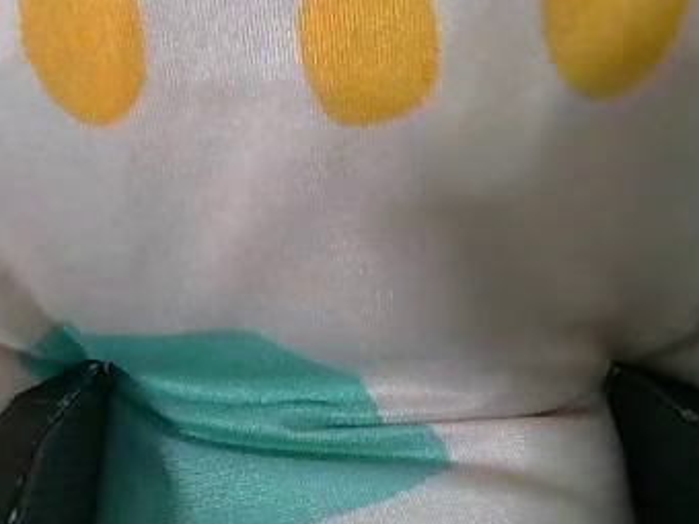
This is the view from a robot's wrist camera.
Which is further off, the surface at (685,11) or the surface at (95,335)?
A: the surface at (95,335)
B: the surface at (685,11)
A
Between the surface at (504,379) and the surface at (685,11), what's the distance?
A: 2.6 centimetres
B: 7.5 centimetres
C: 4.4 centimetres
C
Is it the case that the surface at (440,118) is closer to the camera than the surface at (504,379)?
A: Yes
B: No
A
